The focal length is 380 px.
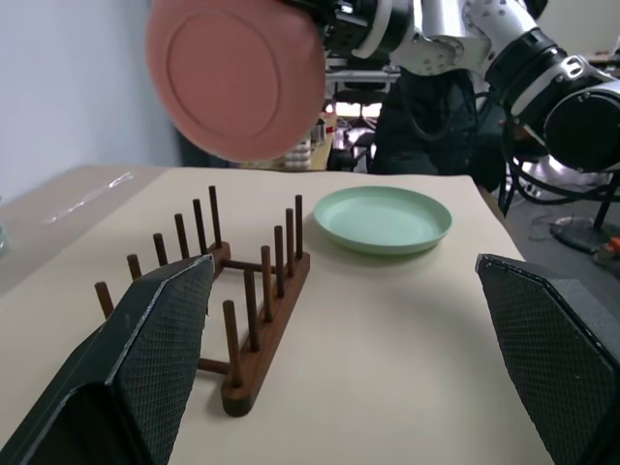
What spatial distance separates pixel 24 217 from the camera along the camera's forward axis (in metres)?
0.57

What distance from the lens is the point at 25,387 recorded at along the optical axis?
293 millimetres

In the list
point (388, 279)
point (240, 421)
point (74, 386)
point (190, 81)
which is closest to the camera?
point (74, 386)

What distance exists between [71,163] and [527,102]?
0.79 metres

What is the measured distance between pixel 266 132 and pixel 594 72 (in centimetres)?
27.1

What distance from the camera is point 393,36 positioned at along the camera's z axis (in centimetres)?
33.2

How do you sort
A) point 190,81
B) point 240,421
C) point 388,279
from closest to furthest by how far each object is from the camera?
1. point 240,421
2. point 190,81
3. point 388,279

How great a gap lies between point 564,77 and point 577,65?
1.4 cm

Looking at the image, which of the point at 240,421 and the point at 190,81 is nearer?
the point at 240,421

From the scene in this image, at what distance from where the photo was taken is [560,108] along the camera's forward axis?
0.30 metres

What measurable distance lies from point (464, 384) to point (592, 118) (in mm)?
225

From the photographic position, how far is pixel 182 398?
0.258ft

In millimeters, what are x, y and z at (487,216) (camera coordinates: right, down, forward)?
(270, -29, 576)

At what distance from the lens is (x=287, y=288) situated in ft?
1.23

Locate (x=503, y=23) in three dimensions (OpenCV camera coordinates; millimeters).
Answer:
(167, -182, 323)

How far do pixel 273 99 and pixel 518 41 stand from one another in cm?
21.4

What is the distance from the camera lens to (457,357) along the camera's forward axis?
32.3cm

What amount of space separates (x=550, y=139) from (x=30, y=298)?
0.52 m

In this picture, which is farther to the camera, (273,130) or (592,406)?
(273,130)

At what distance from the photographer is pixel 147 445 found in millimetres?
64

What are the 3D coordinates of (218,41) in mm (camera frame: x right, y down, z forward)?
(-74, -159, 309)

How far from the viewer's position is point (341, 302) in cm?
38.8

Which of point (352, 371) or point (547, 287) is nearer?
point (547, 287)
